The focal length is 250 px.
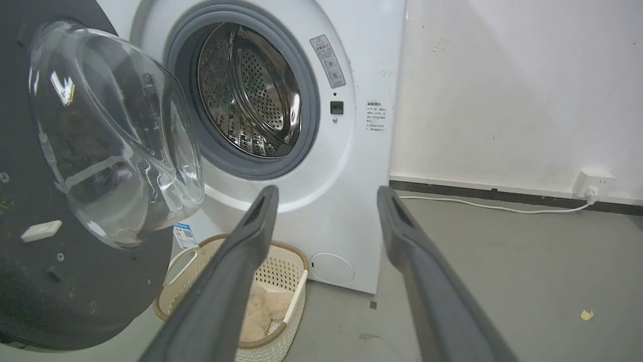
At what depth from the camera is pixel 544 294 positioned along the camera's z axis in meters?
0.602

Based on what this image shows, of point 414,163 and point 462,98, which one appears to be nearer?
point 462,98

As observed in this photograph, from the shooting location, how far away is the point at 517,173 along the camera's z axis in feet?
2.874

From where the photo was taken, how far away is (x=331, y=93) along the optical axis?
41.4 cm

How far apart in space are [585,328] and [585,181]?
0.523 m

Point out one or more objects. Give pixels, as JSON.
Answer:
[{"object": "door", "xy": [75, 151]}]

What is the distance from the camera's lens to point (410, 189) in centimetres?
103.2

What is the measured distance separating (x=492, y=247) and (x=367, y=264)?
47.1cm

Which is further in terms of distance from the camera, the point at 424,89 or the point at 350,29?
the point at 424,89

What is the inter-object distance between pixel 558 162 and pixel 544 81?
29.5 centimetres

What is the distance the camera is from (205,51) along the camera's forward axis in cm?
52.9

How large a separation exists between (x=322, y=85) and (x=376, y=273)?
0.426 m

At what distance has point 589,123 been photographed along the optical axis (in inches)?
29.22

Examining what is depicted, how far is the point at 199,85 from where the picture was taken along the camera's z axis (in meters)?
0.557

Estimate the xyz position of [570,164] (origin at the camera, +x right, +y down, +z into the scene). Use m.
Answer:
(0.857, -0.045, 0.813)

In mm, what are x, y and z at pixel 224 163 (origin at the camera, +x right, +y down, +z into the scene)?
(-223, -32, 570)

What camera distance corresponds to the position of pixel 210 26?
438mm

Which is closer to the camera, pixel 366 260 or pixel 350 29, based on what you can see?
pixel 350 29
